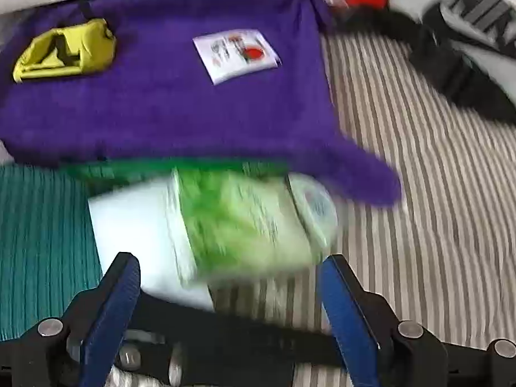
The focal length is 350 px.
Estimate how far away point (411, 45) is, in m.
0.308
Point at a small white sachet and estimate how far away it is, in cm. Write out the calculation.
Position in the image: (235, 53)
Endpoints: (202, 62), (268, 42)
Apparent span = sqrt((268 - 202)^2 + (62 - 42)^2) = 69 px
Actual span: about 6.3 cm
Distance from the camera = focal length * actual span / apparent span = 350 * 6.3 / 69 = 32.0 cm
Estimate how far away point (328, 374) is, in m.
0.154
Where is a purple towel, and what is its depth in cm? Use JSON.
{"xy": [156, 91], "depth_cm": 28.3}
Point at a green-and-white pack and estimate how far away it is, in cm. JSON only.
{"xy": [239, 221], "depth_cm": 16.3}
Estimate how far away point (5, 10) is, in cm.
31.1
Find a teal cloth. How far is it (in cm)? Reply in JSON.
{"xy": [29, 233], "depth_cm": 16.8}
